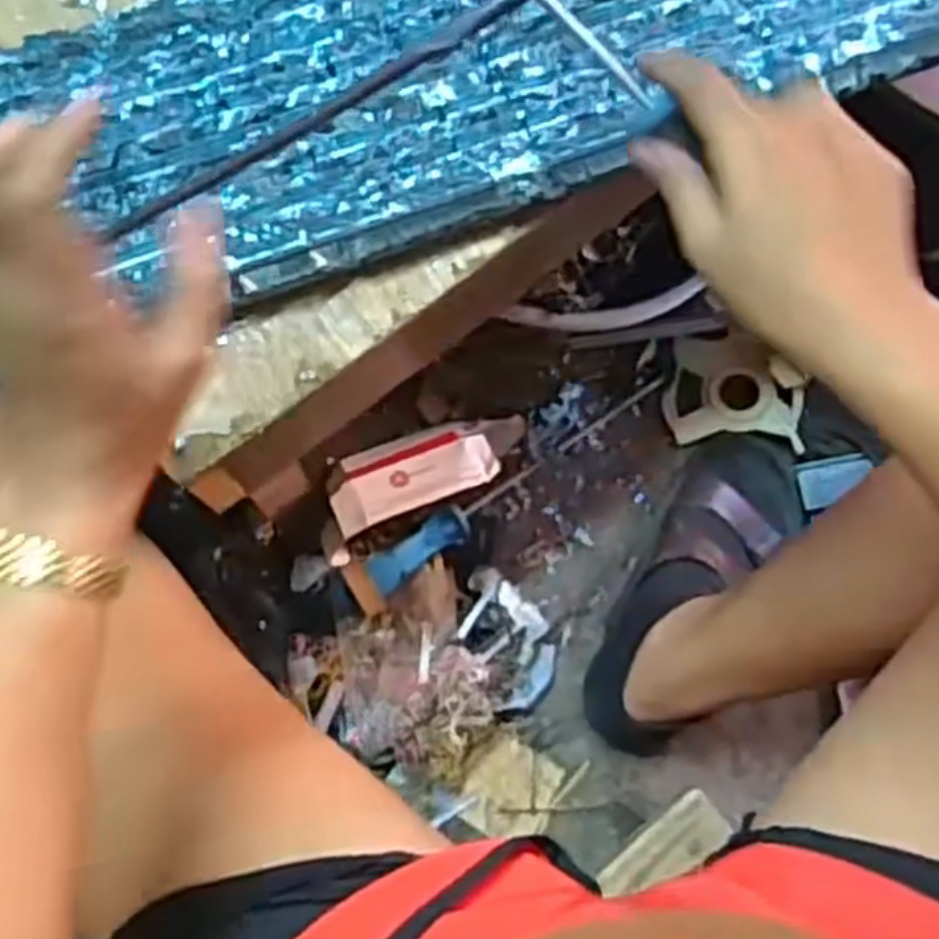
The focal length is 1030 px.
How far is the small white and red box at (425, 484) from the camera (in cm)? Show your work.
Edges: (330, 507), (523, 428)
True span ≈ 15.9 cm
Span in pixels = √((523 − 330)² + (507 − 428)²) = 209 px
Distance from the camera = focal length × true span ÷ span in pixels = 1030 × 15.9 ÷ 209 = 78.4 cm
